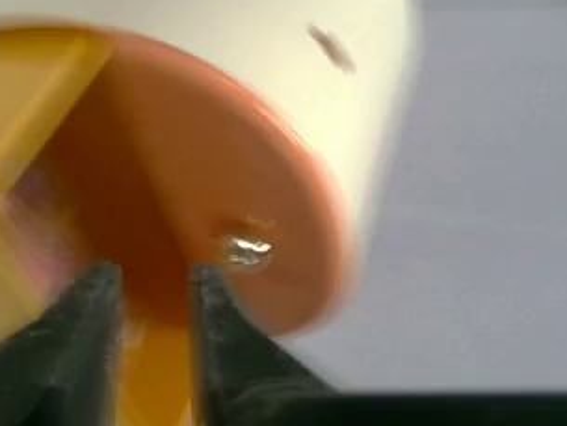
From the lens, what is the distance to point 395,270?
0.824 meters

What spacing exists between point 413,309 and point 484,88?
25.7 cm

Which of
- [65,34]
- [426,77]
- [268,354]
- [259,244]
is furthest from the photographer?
[426,77]

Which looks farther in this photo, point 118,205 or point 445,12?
point 445,12

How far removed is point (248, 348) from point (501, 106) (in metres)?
0.783

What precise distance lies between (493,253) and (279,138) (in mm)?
546

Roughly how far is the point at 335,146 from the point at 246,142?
0.038 meters

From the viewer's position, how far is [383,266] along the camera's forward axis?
828 mm

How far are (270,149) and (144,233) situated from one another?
0.117m

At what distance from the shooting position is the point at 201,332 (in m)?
0.105

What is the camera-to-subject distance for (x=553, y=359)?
75.5 centimetres

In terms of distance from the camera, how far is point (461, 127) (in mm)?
838

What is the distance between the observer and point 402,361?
0.798m

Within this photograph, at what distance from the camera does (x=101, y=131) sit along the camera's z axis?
0.338m

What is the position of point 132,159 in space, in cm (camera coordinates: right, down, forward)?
(-7.2, -2.6, 34.3)

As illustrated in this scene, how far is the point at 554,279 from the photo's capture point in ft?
2.532

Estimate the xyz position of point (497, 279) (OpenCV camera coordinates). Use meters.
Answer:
(0.217, 0.068, 0.789)

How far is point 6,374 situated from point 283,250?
278mm

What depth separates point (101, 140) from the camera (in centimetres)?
34.4

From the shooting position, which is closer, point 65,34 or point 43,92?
point 43,92

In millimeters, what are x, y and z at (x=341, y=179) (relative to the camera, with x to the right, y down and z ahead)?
(24, -14, 319)

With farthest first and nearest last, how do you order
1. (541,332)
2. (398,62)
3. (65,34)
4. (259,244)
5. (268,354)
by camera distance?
(541,332), (398,62), (259,244), (65,34), (268,354)

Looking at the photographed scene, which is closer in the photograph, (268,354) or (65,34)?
(268,354)
